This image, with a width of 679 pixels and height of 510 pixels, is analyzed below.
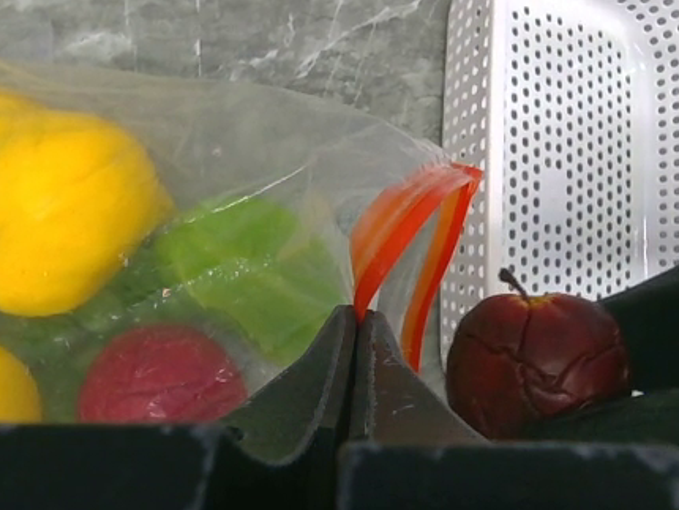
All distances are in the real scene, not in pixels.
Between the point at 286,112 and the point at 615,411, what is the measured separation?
9.74 inches

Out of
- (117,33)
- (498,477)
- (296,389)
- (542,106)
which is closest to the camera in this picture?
(498,477)

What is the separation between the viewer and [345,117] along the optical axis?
372mm

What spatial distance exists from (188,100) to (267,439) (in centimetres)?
28.8

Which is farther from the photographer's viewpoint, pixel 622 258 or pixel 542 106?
pixel 622 258

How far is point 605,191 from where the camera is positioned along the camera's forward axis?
1.495 ft

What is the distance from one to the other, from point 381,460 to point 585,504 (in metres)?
0.011

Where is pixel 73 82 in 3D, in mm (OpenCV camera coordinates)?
(-130, -84, 311)

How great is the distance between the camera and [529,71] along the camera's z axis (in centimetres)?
42.7

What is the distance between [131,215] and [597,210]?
34.3 cm

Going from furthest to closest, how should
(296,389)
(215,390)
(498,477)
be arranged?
1. (215,390)
2. (296,389)
3. (498,477)

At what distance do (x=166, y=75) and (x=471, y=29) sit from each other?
173 mm

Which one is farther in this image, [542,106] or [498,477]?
[542,106]

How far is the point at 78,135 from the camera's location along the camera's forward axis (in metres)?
0.238

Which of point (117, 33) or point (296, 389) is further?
point (117, 33)

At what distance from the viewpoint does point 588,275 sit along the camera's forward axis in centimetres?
44.9

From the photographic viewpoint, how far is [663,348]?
0.231 metres

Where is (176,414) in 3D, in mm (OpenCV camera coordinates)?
(-60, 59, 235)

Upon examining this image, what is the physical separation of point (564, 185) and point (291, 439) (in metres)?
0.408

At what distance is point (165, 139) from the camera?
1.078 feet

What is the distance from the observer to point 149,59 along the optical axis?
1.070 ft

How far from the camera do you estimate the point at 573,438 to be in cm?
17.9

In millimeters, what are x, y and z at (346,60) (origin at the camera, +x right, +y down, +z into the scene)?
(5, -117, 373)
